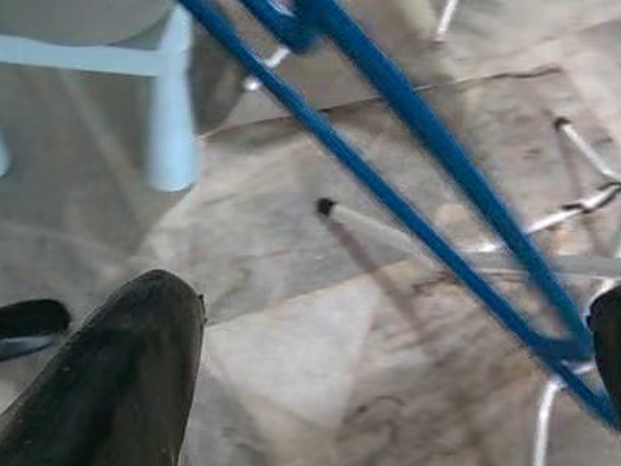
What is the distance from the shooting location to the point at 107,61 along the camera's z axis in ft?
2.48

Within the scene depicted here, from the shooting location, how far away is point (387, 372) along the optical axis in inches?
37.10

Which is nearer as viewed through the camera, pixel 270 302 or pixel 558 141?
pixel 270 302

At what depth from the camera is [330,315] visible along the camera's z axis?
961 mm

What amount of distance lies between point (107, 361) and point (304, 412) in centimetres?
85.4

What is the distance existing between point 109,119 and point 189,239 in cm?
23.2

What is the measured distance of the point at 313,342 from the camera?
3.068 ft

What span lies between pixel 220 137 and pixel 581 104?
0.74 metres

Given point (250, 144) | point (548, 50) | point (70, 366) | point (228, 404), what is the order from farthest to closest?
point (548, 50) > point (250, 144) > point (228, 404) > point (70, 366)

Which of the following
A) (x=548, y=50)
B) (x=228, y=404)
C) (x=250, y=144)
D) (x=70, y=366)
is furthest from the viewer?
(x=548, y=50)

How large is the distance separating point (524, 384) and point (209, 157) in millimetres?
625

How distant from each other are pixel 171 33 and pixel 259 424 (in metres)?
0.52

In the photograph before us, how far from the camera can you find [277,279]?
0.96 m

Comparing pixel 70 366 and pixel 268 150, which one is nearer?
pixel 70 366

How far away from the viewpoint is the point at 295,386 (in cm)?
90.2

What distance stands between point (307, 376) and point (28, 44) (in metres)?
0.55

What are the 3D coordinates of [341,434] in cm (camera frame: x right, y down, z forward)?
(4.4, 29.0, 88.8)

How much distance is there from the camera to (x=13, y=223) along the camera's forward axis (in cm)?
90.8

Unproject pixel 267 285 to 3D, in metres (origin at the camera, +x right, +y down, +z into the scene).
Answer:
(-0.066, 0.081, 0.956)

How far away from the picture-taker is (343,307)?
0.97m

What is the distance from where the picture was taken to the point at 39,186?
3.084 ft

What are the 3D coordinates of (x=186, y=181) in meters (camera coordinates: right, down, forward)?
(-0.188, -0.076, 0.980)
